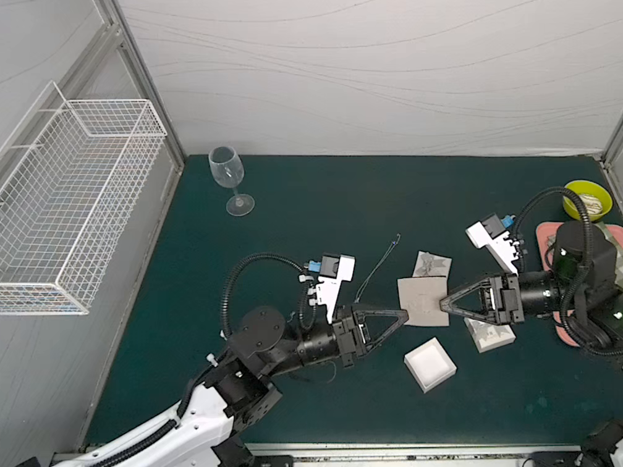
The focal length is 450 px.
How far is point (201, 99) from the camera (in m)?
1.11
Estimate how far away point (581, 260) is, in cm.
53.2
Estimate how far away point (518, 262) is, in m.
0.63
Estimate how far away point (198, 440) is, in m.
0.52
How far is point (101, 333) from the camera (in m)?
0.92
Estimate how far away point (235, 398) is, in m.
0.57
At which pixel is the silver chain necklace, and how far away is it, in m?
(371, 274), 1.012 m
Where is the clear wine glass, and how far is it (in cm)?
(225, 163), 98.8 cm
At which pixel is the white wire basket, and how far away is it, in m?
(41, 225), 0.701 m
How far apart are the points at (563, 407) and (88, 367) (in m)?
0.90
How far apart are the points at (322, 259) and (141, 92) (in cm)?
73.5
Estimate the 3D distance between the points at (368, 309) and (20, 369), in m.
0.56
